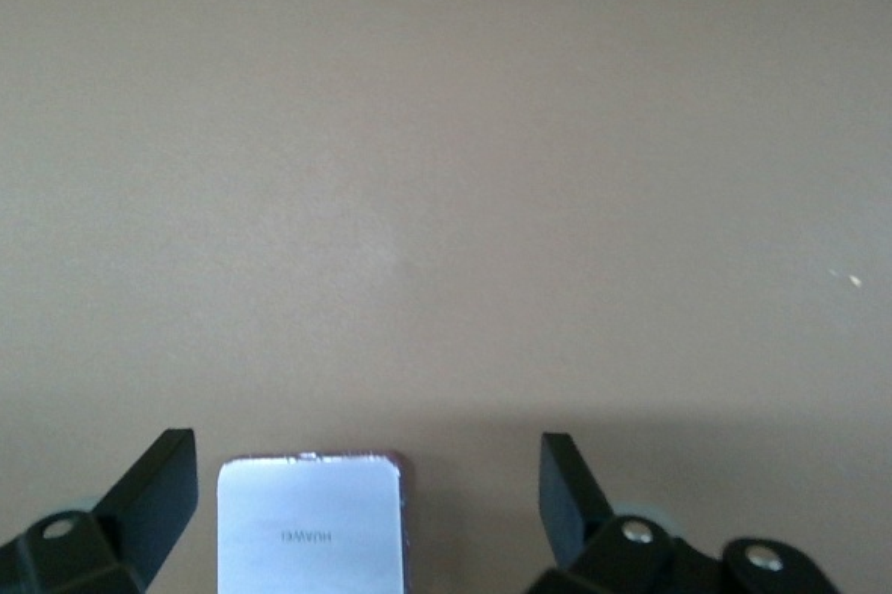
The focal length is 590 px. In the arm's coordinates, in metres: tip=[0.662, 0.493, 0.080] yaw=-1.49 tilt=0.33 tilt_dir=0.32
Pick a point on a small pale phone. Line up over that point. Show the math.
Small pale phone: pixel (309, 522)
Spot straight below the gripper: (401, 416)
Error right in the image ≈ -0.035 m
Error up in the image ≈ -0.038 m
Image right, in the arm's axes = (cos(yaw), sin(yaw)) = (cos(-1.49), sin(-1.49)) = (0.081, -0.997)
Image up, in the arm's axes = (-sin(yaw), cos(yaw)) = (0.997, 0.081)
Move = error right · image right + error up · image up = -0.035 · (0.081, -0.997) + (-0.038) · (0.997, 0.081) = (-0.041, 0.032) m
Goal = tip + move = (0.662, 0.493) + (-0.041, 0.032) = (0.621, 0.525) m
Length of the move = √((-0.041)² + 0.032²) = 0.052 m
Lined up before the move (within 0.02 m)? 0.052 ≥ 0.02, so no
